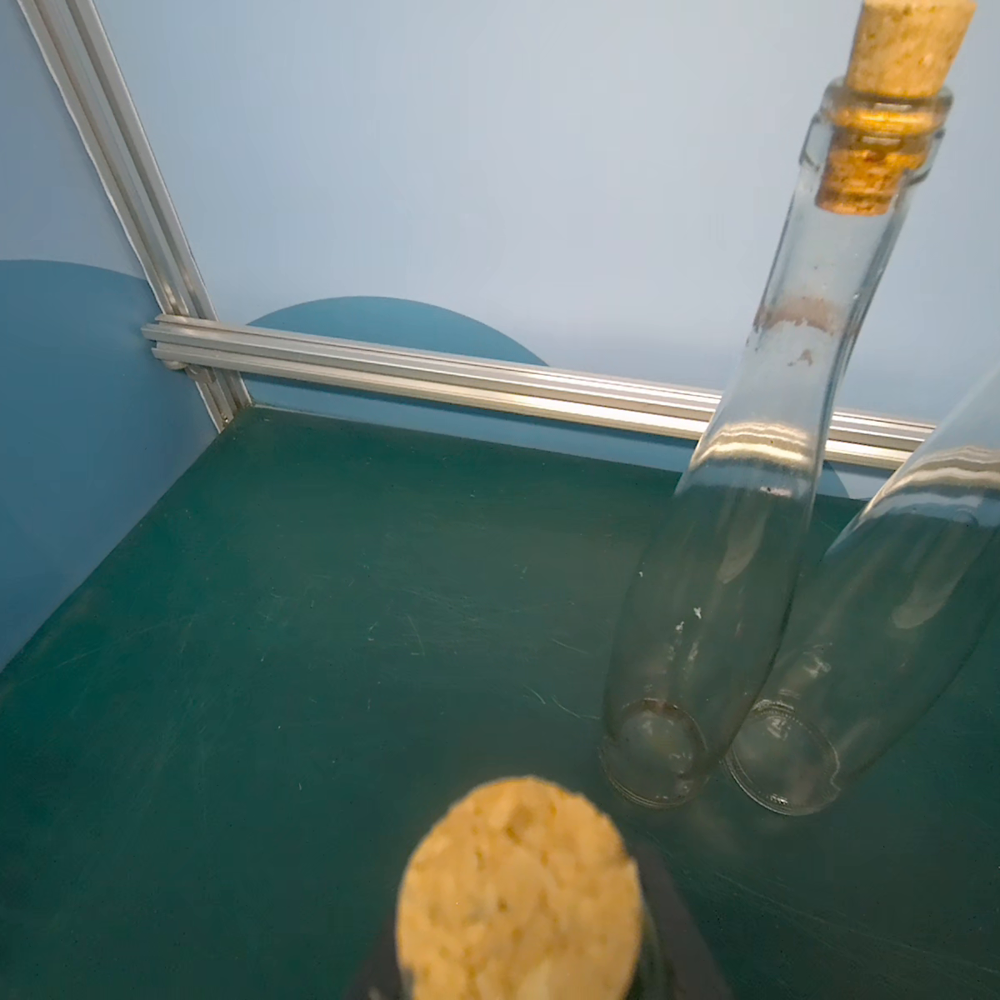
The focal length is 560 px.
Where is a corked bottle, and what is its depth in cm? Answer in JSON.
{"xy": [709, 588], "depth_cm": 20.9}
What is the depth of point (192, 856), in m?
0.320
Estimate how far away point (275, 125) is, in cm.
43.0
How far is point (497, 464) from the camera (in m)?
0.533
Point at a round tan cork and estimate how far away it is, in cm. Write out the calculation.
Position in the image: (520, 918)
Endpoints: (400, 888), (639, 888)
Size in pixels = 639 - 400 = 239 px
True size ≈ 3.1 cm
Depth = focal length · true size / size in pixels = 560 · 3.1 / 239 = 7.3 cm
